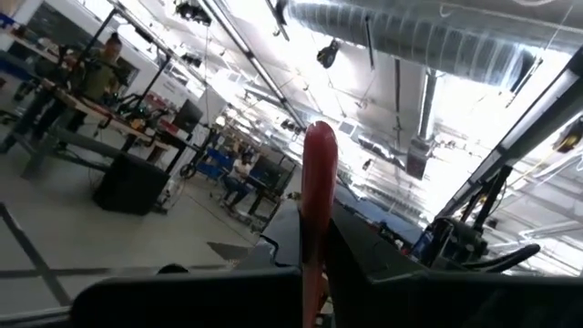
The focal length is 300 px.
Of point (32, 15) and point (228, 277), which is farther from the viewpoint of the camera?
point (32, 15)

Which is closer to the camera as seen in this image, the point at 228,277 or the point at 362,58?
the point at 228,277

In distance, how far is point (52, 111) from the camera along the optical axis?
11.139ft

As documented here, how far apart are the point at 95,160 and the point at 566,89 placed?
4.443 meters

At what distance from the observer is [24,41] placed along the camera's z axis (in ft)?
11.293

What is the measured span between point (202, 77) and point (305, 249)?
18.177 ft

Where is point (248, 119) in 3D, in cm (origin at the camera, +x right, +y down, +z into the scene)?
(-84.3, -87.0, 550.8)

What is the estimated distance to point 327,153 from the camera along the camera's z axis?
0.081 metres

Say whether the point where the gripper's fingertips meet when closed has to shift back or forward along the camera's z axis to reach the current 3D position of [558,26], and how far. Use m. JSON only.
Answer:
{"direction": "forward", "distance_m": 1.687}

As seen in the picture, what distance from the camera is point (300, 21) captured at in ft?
9.728

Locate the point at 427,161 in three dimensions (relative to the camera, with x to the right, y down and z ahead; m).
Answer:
(2.126, -0.076, 4.659)

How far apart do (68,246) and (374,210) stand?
430.7 cm

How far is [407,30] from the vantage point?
2328mm

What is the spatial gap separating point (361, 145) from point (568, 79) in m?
3.513

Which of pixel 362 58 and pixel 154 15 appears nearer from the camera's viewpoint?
pixel 362 58

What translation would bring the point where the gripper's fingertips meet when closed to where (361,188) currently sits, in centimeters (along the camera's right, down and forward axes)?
(121.6, 37.3, 524.2)

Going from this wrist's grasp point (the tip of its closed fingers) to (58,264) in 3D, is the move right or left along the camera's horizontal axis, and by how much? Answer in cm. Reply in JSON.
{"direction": "left", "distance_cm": 153.4}

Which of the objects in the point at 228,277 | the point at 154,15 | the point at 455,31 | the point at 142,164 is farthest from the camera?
the point at 154,15

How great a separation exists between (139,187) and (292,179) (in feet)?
9.881

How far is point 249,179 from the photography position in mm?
5656

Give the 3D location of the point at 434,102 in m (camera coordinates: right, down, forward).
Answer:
(1.685, -0.767, 3.518)

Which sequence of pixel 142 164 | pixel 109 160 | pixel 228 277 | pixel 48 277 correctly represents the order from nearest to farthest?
1. pixel 228 277
2. pixel 48 277
3. pixel 142 164
4. pixel 109 160

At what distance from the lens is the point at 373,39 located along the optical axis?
101.85 inches

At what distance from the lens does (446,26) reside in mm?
2159

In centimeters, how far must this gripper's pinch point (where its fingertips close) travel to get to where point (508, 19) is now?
254.2

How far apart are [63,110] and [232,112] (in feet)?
8.599

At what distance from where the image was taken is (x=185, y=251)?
3.141m
